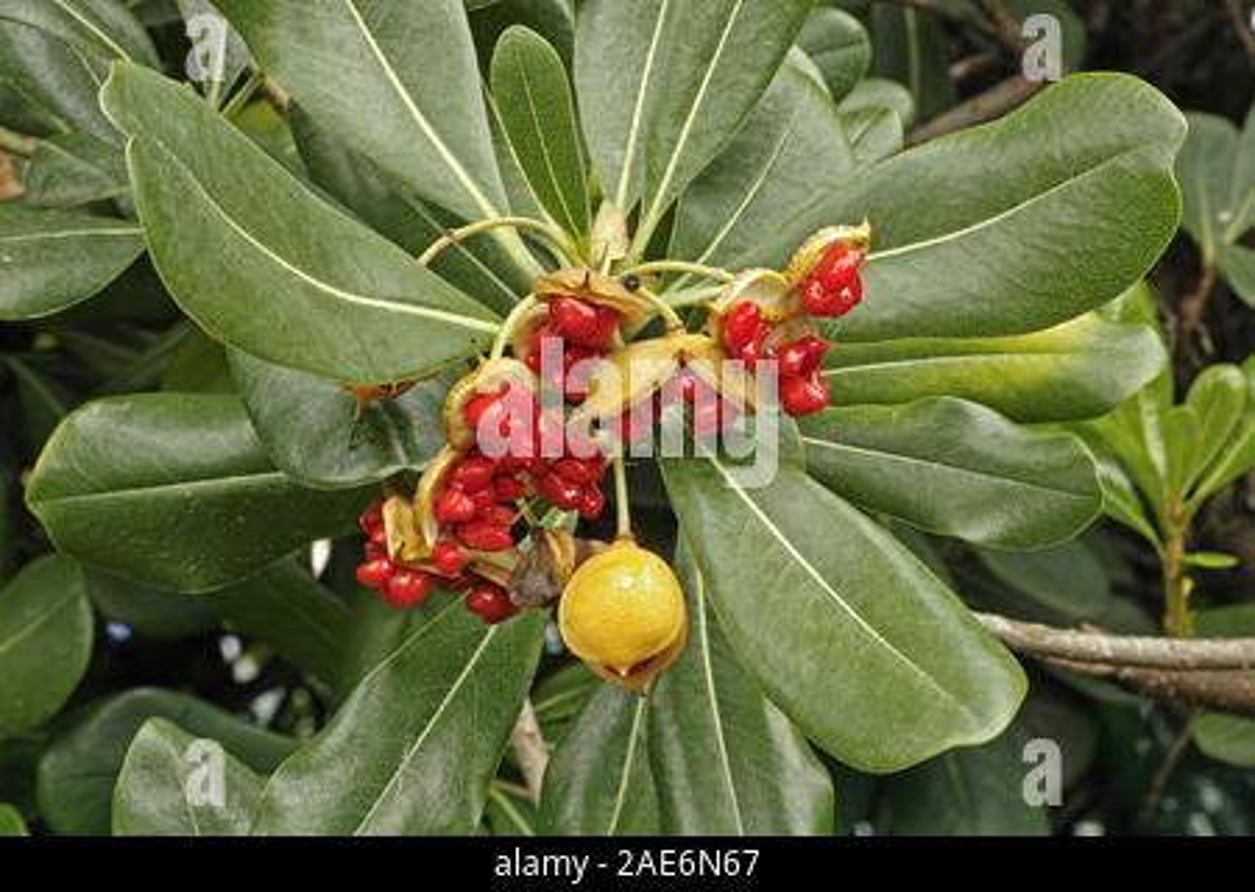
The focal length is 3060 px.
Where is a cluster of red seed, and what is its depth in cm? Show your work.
Position in the image: (804, 349)
Edge pixels: (782, 405), (852, 249)
Size in the image = √((852 − 782)² + (405 − 249)²) = 171 px
True size ≈ 1.8 cm
Depth = focal length × true size / size in the image = 3060 × 1.8 / 171 = 32.2 cm
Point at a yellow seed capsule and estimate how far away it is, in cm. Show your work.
Position in the image: (626, 614)
Edge pixels: (612, 547), (637, 689)
Size in the image = √((637 − 612)² + (689 − 547)²) = 144 px
True size ≈ 1.5 cm
Depth = focal length × true size / size in the image = 3060 × 1.5 / 144 = 31.9 cm
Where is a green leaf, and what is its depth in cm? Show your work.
Position in the image: (1008, 216)
Edge pixels: (746, 260), (1181, 137)
Size in the image = √((1181 − 746)² + (260 − 137)²) = 452 px
True size ≈ 4.9 cm
Depth = focal length × true size / size in the image = 3060 × 4.9 / 452 = 33.2 cm
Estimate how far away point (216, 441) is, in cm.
35.8
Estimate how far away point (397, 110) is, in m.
0.341
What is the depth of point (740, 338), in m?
0.317
